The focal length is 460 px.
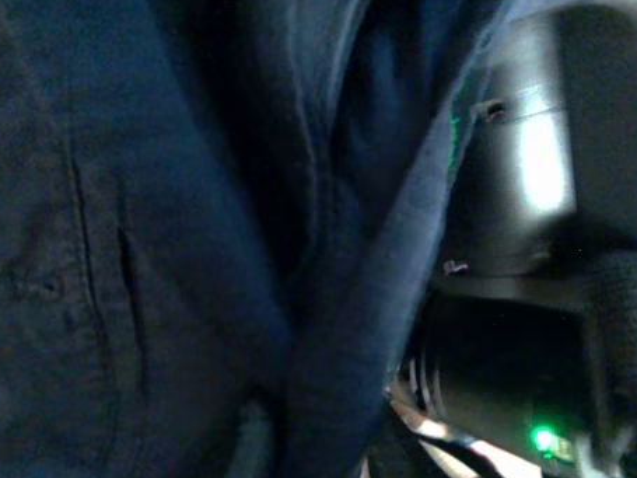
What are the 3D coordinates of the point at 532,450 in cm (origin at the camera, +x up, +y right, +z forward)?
(-4.9, 5.0, 10.5)

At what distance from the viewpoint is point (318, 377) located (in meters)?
0.090

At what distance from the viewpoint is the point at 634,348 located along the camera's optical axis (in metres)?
0.084

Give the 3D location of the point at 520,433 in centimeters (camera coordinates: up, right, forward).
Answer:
(-4.6, 4.8, 10.7)

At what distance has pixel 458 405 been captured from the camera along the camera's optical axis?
121 mm

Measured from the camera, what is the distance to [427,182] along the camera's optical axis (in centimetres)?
9.5

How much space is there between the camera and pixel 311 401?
8.9 cm

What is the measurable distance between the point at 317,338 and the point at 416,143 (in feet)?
0.150

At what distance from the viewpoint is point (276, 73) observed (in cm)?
11.3

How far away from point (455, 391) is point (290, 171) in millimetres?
72

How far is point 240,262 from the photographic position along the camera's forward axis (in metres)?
0.135

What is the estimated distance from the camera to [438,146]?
0.308 feet

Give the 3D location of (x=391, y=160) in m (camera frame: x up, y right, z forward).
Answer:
(0.017, 0.016, 0.099)

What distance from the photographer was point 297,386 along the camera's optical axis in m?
0.090
